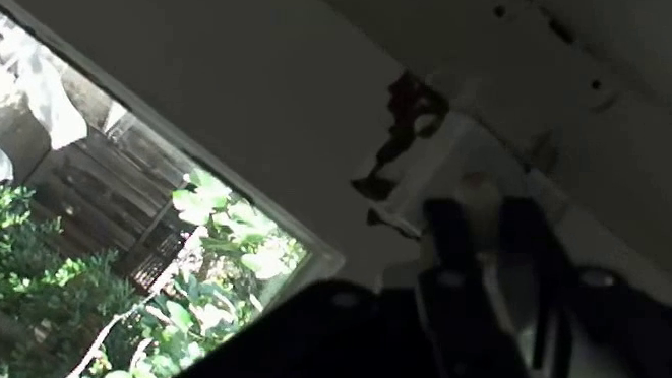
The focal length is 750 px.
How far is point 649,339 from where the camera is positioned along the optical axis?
10.2 cm

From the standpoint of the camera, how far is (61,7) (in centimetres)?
21.7

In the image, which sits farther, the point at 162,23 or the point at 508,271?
the point at 162,23

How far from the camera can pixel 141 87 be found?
8.67 inches

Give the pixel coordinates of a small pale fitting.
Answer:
[480,196]

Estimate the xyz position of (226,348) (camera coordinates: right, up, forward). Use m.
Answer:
(-0.016, -0.023, 0.109)

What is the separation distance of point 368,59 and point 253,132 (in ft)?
0.135

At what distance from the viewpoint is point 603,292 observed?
0.124 metres

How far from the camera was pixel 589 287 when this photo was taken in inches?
4.91

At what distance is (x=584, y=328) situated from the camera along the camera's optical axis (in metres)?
0.113

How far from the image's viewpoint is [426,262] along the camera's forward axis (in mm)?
148

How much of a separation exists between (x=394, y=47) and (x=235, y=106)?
0.170ft

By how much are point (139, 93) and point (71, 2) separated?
1.29 inches

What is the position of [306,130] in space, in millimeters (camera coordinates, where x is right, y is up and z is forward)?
(-9, 18, 223)

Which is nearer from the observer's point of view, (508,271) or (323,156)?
(508,271)

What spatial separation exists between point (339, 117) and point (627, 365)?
140 millimetres

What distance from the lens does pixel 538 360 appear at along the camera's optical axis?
13.8 centimetres
